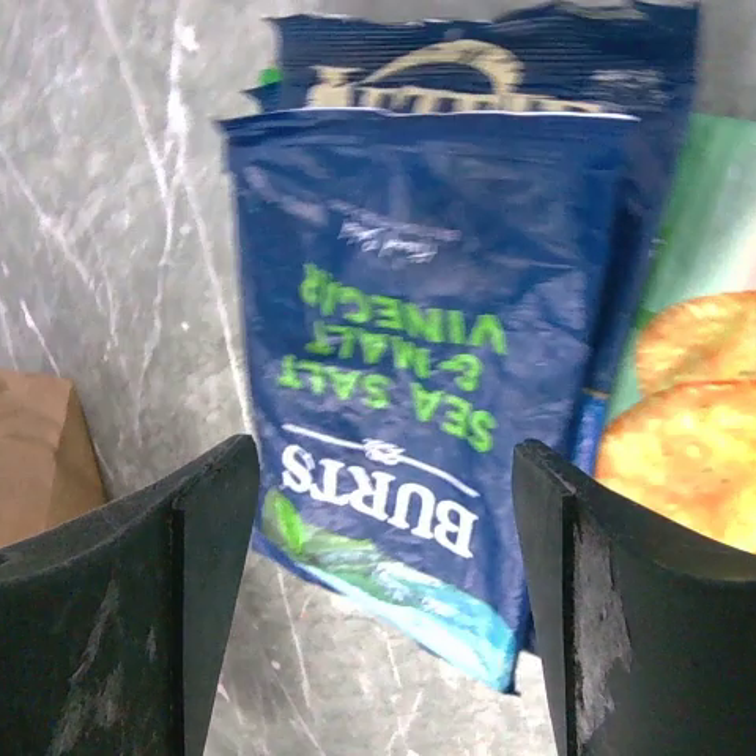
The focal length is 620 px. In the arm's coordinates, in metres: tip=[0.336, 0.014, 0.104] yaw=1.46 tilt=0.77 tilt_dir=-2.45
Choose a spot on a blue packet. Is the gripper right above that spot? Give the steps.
Blue packet: at (415, 361)
Where the gripper would land: (488, 383)
Gap right in the image ≈ -0.025 m
Gap up in the image ≈ 0.002 m
Image right, in the arm's axes = (cos(yaw), sin(yaw)) = (cos(1.46), sin(1.46)) = (0.111, 0.994)
Image up, in the arm's axes = (-sin(yaw), cos(yaw)) = (-0.994, 0.111)
Move = gap right * image right + gap up * image up = -0.025 * (0.111, 0.994) + 0.002 * (-0.994, 0.111) = (-0.005, -0.025) m
Target = tip + move = (0.336, 0.014) + (-0.005, -0.025) = (0.331, -0.011) m
Distance to move = sqrt((-0.005)^2 + (-0.025)^2) = 0.025 m
Lined up (within 0.02 m)? 0.025 >= 0.02, so no
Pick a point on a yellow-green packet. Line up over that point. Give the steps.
Yellow-green packet: at (742, 410)
Where the gripper would land: (488, 383)
Gap right in the image ≈ 0.066 m
Gap up in the image ≈ 0.002 m
Image right, in the arm's axes = (cos(yaw), sin(yaw)) = (cos(1.46), sin(1.46)) = (0.111, 0.994)
Image up, in the arm's axes = (-sin(yaw), cos(yaw)) = (-0.994, 0.111)
Move = gap right * image right + gap up * image up = 0.066 * (0.111, 0.994) + 0.002 * (-0.994, 0.111) = (0.005, 0.066) m
Target = tip + move = (0.336, 0.014) + (0.005, 0.066) = (0.341, 0.080) m
Distance to move = sqrt(0.005^2 + 0.066^2) = 0.066 m
Already lined up (within 0.02 m)? 0.066 >= 0.02, so no
